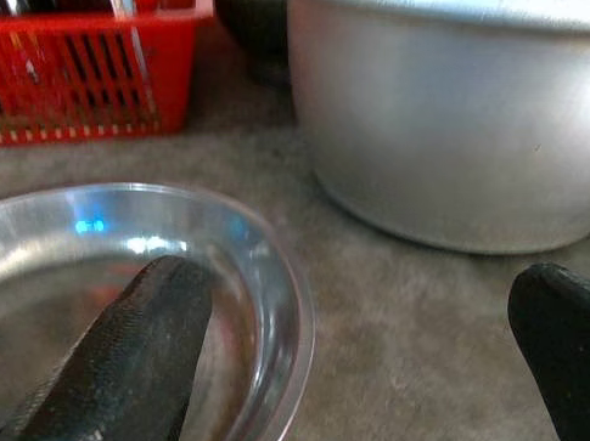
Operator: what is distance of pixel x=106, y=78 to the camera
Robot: 0.317 m
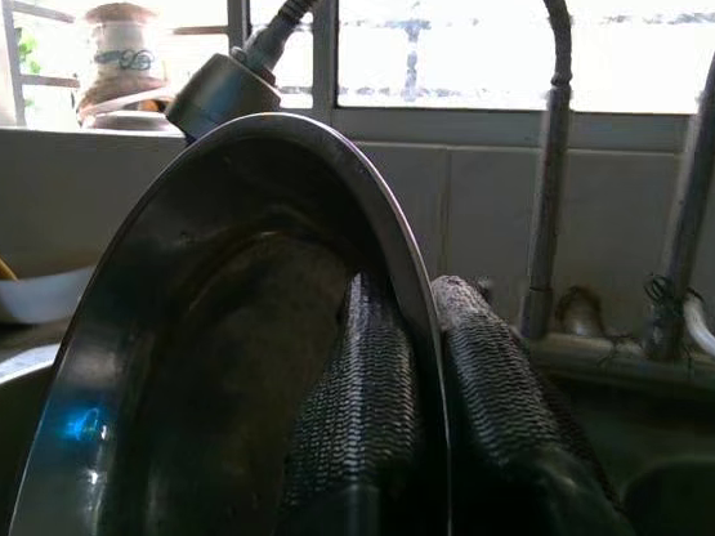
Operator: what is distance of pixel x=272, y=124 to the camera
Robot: 0.132 m
